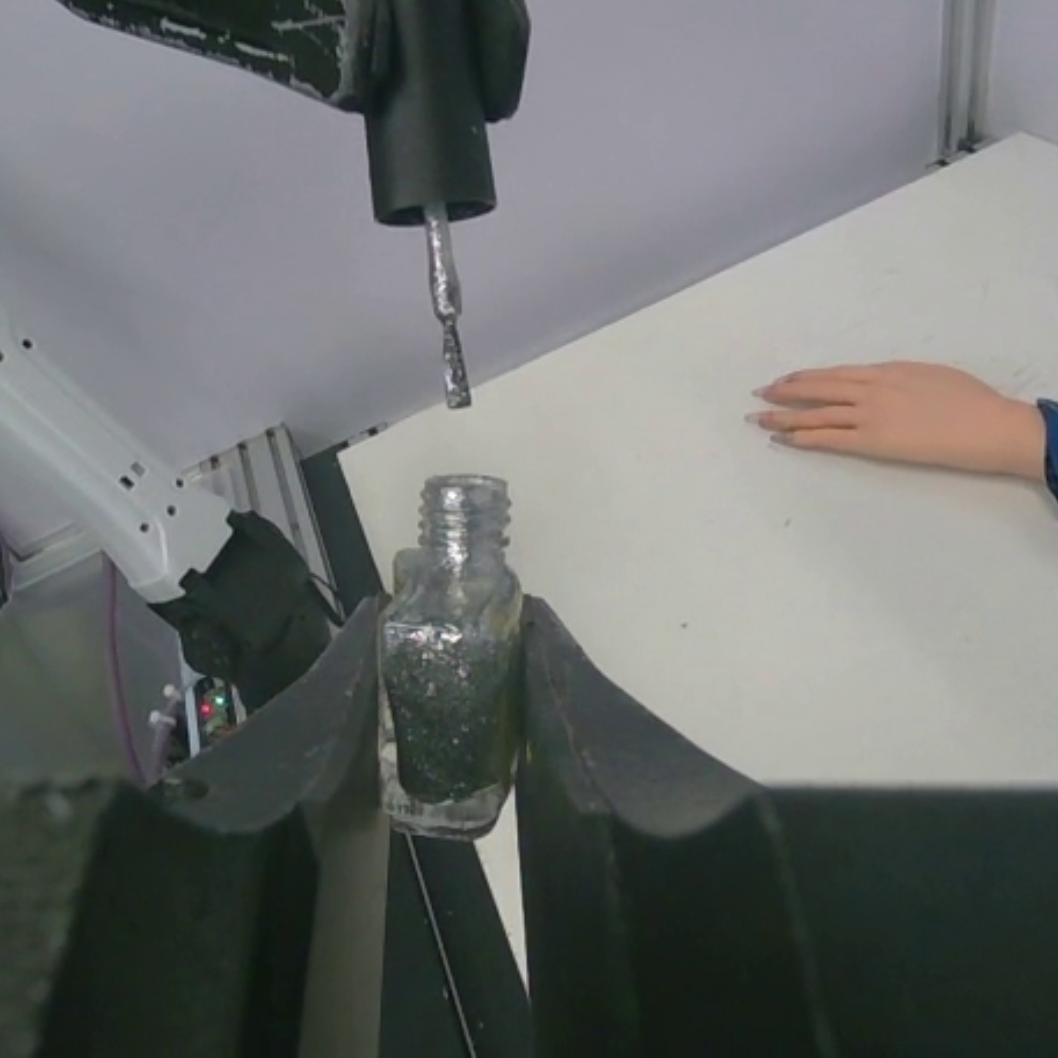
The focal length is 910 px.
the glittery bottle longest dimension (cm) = 5
